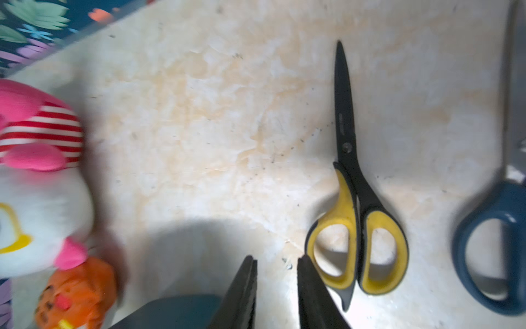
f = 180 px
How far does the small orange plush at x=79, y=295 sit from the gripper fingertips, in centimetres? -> 21.2 centimetres
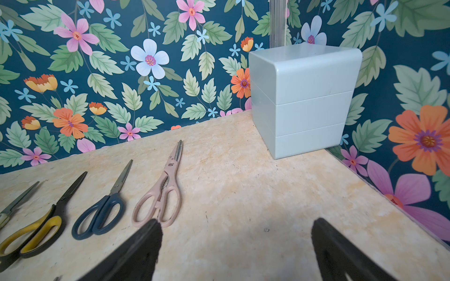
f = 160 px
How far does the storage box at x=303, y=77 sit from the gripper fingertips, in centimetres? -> 23.1 centimetres
